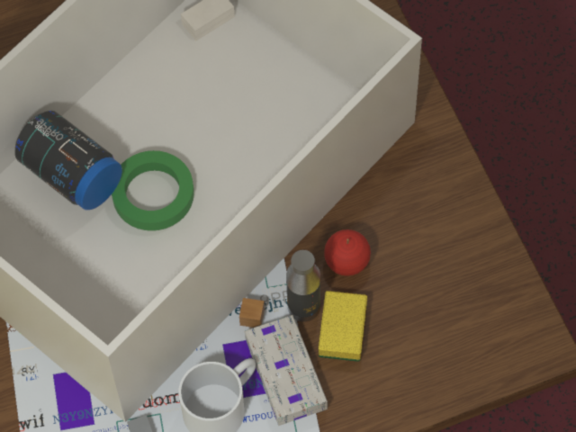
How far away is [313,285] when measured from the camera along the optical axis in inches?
93.49

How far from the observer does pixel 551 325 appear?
8.057ft

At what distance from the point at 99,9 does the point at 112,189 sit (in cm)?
24.8

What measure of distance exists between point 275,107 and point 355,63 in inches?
5.30

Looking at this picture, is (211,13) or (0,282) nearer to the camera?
(0,282)

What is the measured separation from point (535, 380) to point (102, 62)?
762mm

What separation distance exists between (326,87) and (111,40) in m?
0.315

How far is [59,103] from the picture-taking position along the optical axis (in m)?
2.587

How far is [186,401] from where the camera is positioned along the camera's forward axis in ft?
7.896

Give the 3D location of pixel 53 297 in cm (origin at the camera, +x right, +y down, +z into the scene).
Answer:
(-31.9, 11.1, 248.3)

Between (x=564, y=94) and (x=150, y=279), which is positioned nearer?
(x=150, y=279)

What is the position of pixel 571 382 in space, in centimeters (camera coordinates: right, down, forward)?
(47.7, 28.1, 306.8)

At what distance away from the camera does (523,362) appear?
2432 mm

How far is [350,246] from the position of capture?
2.451 meters

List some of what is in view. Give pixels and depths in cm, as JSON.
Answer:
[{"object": "cube", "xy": [251, 312], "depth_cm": 243.9}, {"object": "box", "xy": [285, 370], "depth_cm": 240.0}]

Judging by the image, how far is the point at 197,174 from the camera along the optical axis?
256.7 cm

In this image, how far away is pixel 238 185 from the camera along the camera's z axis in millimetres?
2557
